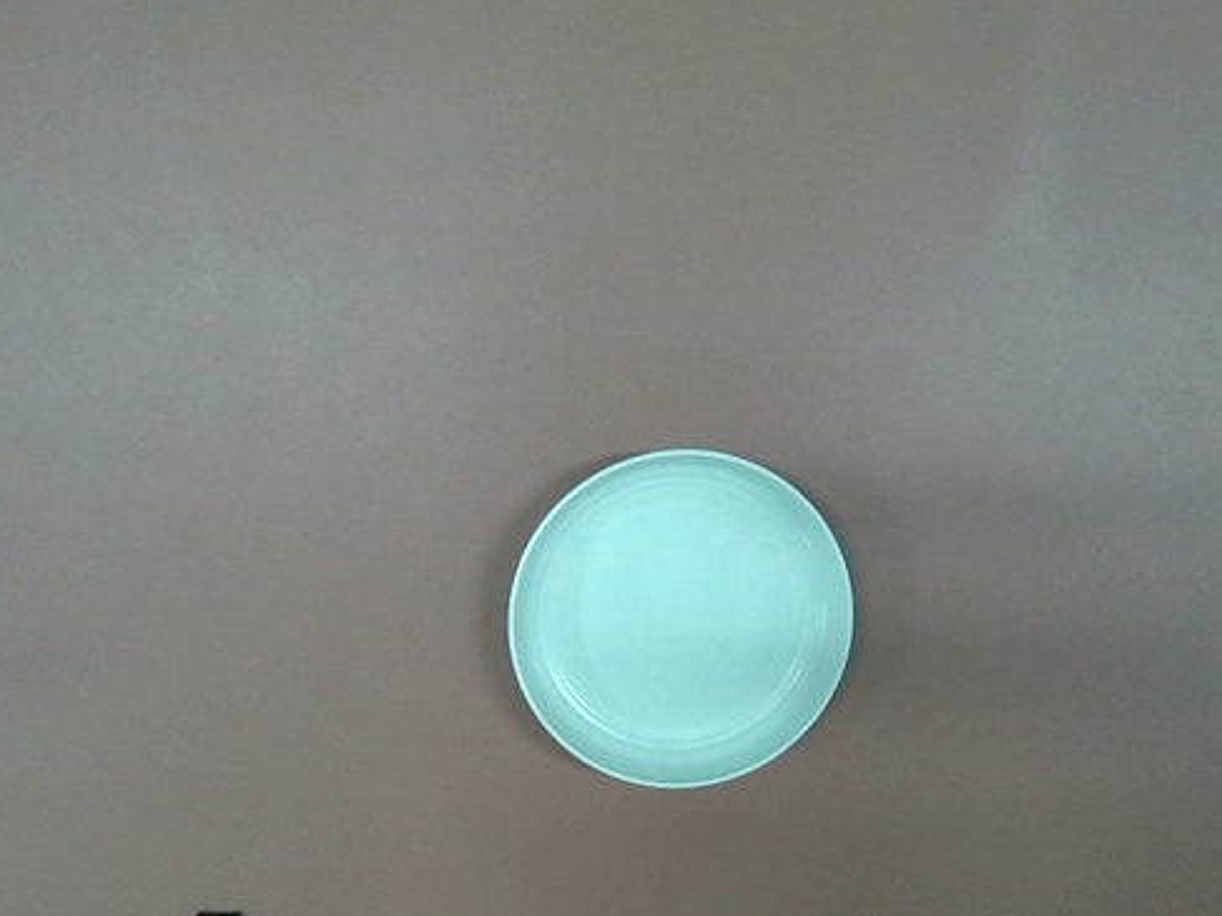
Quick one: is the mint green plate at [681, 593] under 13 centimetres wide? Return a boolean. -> false
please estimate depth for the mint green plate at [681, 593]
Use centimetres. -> 58.1
